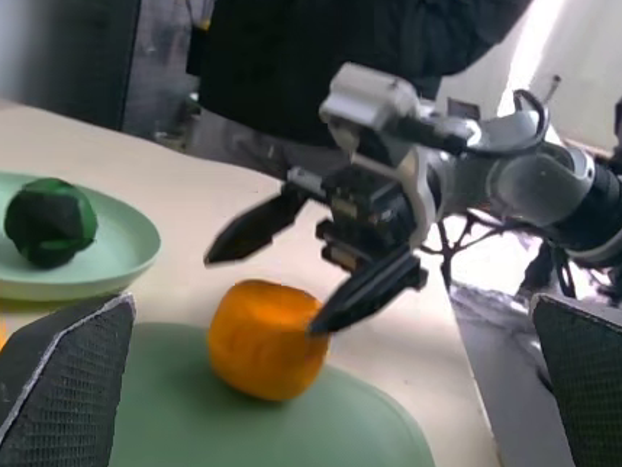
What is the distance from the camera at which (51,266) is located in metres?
0.39

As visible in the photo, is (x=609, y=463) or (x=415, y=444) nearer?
(x=609, y=463)

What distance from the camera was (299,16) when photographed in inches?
36.89

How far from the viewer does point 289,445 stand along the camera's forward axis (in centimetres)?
29.4

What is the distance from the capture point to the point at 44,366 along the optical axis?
2.62 inches

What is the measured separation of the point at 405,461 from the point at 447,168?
6.85 inches

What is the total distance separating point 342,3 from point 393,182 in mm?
693

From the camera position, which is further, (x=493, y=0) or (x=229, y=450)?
(x=493, y=0)

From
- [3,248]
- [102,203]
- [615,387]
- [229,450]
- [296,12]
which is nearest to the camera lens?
[615,387]

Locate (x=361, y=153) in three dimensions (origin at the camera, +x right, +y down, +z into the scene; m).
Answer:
(0.029, -0.046, 0.330)

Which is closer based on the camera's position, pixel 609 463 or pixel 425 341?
pixel 609 463

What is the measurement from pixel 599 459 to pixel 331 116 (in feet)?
0.83

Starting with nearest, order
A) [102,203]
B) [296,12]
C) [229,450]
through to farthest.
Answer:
[229,450], [102,203], [296,12]

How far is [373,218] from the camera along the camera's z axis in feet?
1.05

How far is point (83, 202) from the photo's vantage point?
392 mm

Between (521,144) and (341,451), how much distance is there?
0.20 meters

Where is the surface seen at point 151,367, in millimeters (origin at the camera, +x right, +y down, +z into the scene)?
(-92, 77, 321)

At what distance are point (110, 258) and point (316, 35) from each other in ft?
2.08

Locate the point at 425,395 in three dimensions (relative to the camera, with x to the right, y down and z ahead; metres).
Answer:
(0.077, 0.110, 0.385)

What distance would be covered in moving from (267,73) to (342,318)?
2.444 ft

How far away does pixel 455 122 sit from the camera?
32.1 cm

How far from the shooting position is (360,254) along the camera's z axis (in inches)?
13.46

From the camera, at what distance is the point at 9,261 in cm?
38.1
